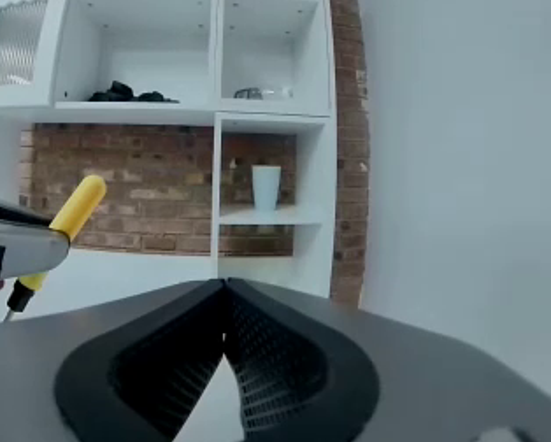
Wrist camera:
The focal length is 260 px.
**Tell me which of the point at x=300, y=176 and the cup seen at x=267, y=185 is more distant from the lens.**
The point at x=300, y=176.

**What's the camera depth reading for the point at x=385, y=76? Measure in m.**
0.86 m.

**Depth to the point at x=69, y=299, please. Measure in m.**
0.71 m.

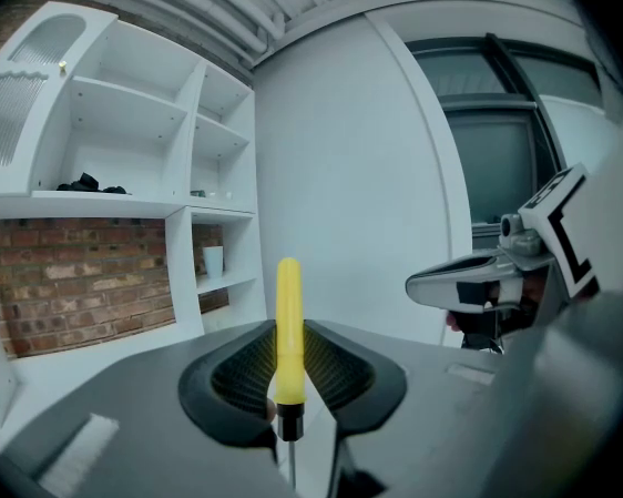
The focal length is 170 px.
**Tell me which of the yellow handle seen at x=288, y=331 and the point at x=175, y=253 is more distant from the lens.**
The point at x=175, y=253.

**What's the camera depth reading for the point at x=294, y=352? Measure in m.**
0.10 m.

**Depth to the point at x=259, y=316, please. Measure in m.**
0.67 m.

